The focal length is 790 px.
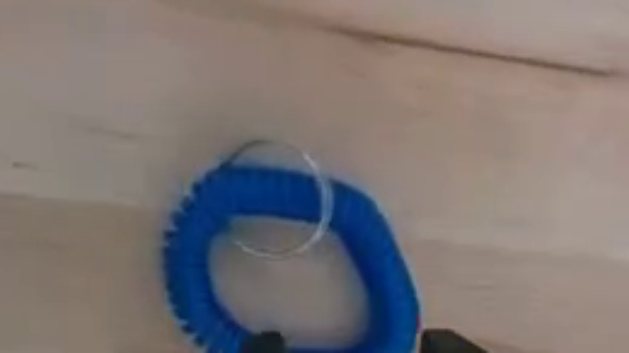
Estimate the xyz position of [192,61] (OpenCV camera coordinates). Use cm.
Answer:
(-2.6, -2.4, 16.7)

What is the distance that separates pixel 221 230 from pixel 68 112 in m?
0.041

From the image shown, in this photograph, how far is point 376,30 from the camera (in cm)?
16.9

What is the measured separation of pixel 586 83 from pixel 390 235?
0.178 feet

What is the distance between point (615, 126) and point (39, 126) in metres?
0.126

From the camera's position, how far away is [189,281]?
167 millimetres

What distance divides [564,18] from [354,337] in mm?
84

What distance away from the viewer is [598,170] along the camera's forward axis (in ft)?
0.591

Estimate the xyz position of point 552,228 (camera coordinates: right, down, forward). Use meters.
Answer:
(0.055, 0.012, 0.182)

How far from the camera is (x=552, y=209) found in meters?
0.181

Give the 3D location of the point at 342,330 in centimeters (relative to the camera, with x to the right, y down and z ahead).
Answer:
(0.6, 3.6, 18.3)

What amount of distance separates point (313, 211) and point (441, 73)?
0.133 ft

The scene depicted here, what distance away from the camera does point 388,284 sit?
17.0 cm

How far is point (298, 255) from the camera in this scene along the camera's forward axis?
178 mm

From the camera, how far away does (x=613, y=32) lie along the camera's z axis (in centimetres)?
17.3

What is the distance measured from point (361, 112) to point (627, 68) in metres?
0.059

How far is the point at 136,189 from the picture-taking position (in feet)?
0.564

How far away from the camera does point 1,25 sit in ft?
0.531
